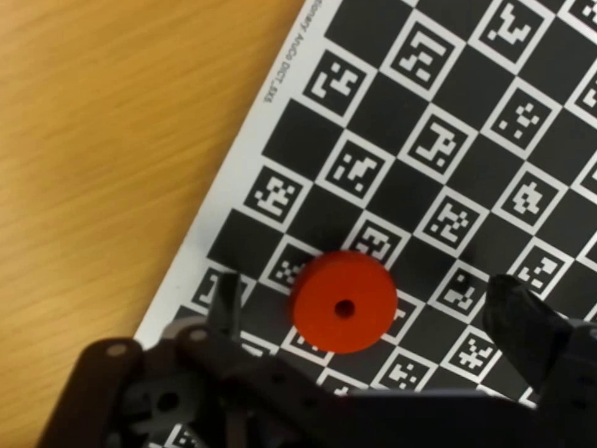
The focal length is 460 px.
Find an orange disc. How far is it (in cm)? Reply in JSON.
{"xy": [344, 300], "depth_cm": 15.9}
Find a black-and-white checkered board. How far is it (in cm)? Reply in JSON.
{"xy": [468, 150], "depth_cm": 15.1}
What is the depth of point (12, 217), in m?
0.149
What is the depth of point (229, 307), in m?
0.131
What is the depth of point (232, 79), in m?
0.144
